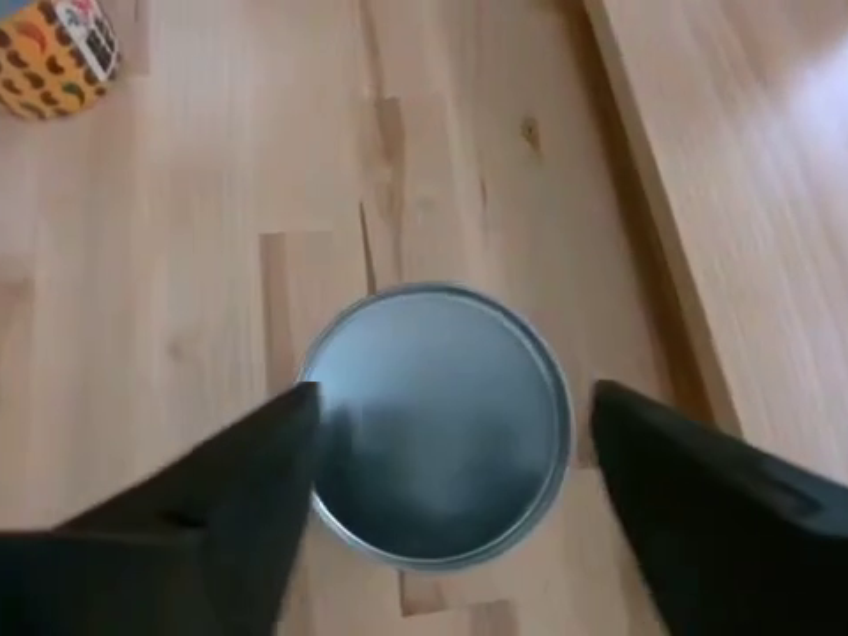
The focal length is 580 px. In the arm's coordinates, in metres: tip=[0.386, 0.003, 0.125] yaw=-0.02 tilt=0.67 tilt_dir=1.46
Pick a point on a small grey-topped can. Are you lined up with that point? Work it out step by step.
Small grey-topped can: at (444, 439)
Where the gripper would land if lowered vertically: (447, 434)
Offset right in the picture ≈ 0.000 m
Offset up in the picture ≈ -0.001 m
Picture right, in the arm's axes = (cos(yaw), sin(yaw)) = (cos(-0.02), sin(-0.02)) = (1.000, -0.020)
Picture up, in the arm's axes = (-sin(yaw), cos(yaw)) = (0.020, 1.000)
Move = offset right × picture right + offset up × picture up = 0.000 × (1.000, -0.020) + (-0.001) × (0.020, 1.000) = (0.000, -0.001) m
Target = tip + move = (0.386, 0.003) + (0.000, -0.001) = (0.386, 0.002) m
Distance to move = √(0.000² + (-0.001)²) = 0.001 m
Lined up (within 0.02 m)? 0.001 < 0.02, so yes
